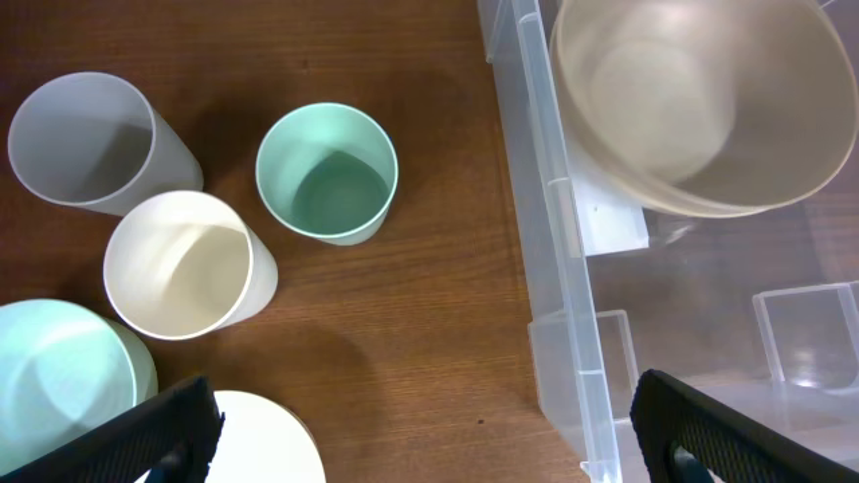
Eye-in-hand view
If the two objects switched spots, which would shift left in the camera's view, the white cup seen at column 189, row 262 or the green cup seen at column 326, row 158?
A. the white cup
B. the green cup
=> B. the green cup
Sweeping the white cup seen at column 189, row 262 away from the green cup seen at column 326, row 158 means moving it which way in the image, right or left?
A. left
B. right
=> A. left
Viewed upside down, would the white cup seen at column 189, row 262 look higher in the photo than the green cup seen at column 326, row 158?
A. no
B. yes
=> B. yes
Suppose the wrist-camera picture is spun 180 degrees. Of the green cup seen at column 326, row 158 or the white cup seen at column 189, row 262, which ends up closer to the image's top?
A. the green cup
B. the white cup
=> B. the white cup
